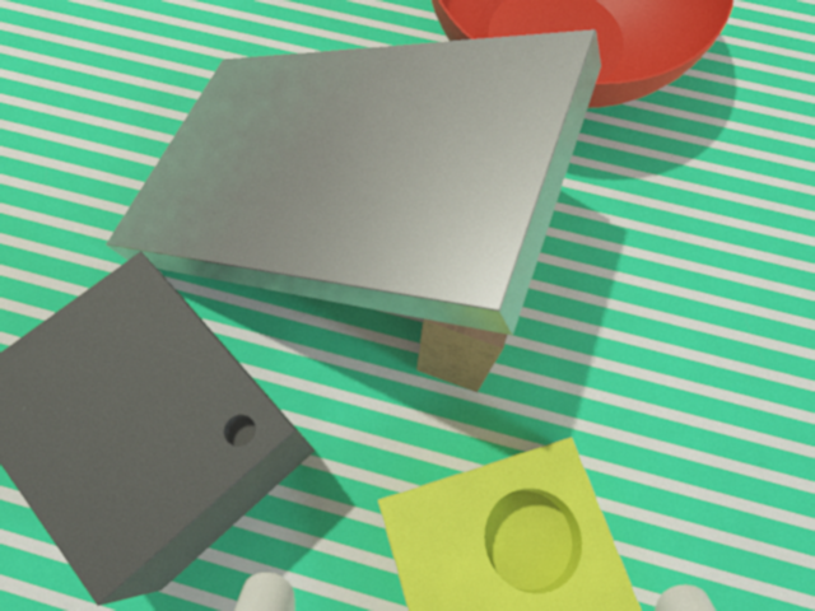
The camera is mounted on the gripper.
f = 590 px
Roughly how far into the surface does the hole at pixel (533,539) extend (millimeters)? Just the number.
16
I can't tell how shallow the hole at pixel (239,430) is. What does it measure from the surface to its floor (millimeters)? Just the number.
8
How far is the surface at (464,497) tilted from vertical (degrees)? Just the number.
90
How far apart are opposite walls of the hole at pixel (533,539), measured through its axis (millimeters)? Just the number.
41
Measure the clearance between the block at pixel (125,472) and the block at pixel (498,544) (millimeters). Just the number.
39
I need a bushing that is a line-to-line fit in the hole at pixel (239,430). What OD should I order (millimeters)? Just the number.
12
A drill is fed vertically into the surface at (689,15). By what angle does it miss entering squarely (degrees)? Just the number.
52
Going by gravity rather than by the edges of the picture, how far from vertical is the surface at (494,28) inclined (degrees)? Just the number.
88
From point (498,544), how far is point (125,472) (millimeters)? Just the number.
158
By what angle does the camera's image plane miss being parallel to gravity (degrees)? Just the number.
69
